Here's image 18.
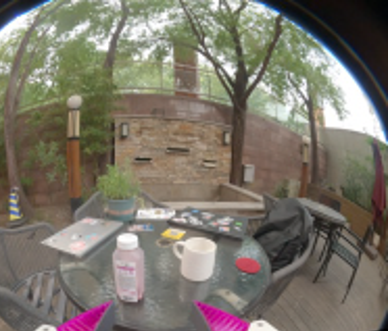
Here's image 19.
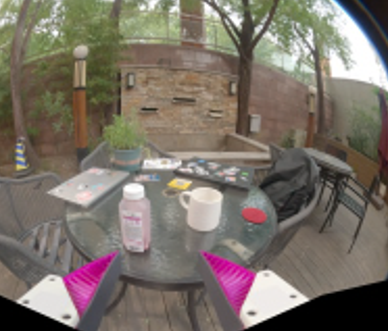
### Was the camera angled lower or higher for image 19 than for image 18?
lower

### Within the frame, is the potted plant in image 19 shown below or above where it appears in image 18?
above

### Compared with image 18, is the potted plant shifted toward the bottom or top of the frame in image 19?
top

